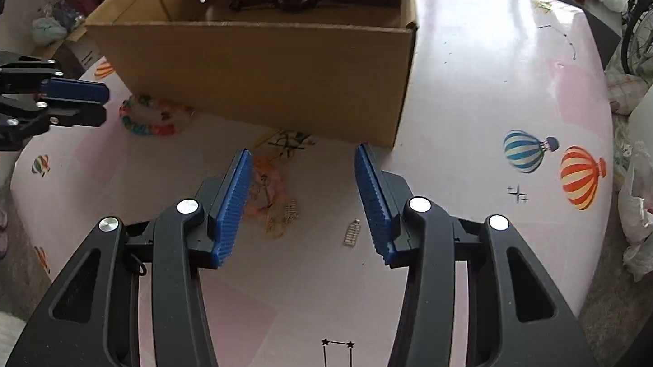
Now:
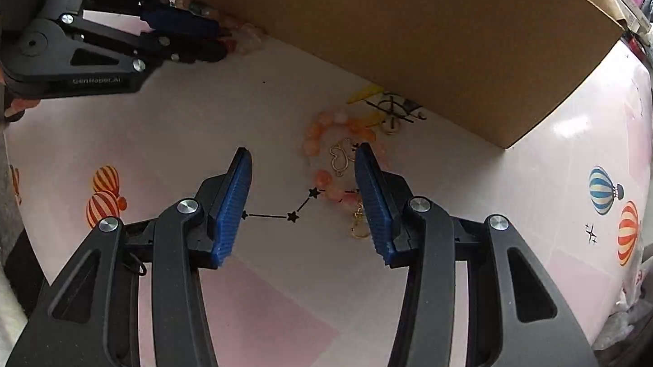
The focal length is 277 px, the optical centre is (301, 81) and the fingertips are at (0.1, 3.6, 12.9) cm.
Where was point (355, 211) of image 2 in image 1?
[266, 220]
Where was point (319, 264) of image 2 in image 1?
[250, 260]
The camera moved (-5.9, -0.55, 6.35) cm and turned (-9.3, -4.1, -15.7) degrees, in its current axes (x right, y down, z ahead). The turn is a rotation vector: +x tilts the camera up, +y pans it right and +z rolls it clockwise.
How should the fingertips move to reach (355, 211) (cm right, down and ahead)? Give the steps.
In image 1: (266, 220)
Lens distortion: too large to triangulate
Depth by eye: about 12.8 cm
Right of the camera: about 2.7 cm
Down from the camera: about 6.6 cm
From the fingertips = (right, down, depth) - fingertips = (2.7, 6.6, 12.8) - (0.1, 3.6, 12.9) = (2.6, 3.0, -0.1) cm
If I closed now, would that point be between the fingertips? no
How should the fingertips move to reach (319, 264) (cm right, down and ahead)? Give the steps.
In image 1: (250, 260)
Lens distortion: too large to triangulate
Depth by eye: about 11.2 cm
Right of the camera: about 0.9 cm
Down from the camera: about 8.8 cm
From the fingertips = (right, down, depth) - fingertips = (0.9, 8.8, 11.2) - (0.1, 3.6, 12.9) = (0.8, 5.2, -1.7) cm
If I closed now, would that point be between the fingertips? no
